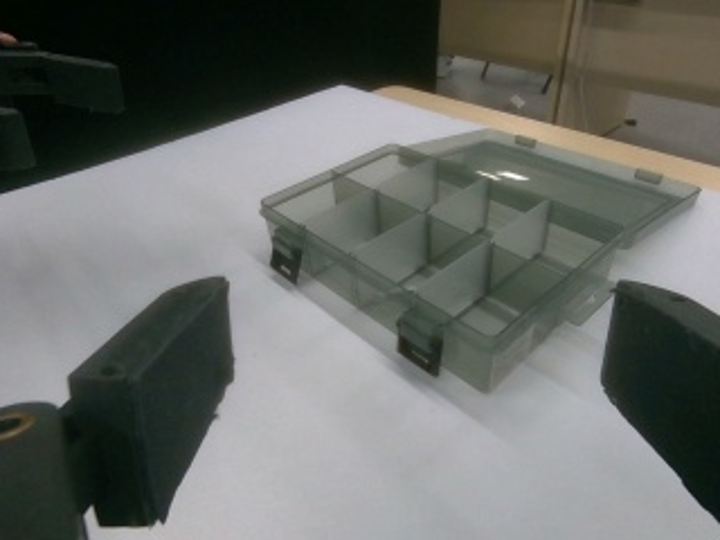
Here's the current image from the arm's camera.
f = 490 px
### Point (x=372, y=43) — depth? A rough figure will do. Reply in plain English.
Depth: 1247 millimeters.

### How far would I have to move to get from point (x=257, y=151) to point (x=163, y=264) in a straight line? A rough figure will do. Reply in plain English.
194 millimeters or so.

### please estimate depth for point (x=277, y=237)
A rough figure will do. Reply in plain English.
Maybe 320 millimeters.

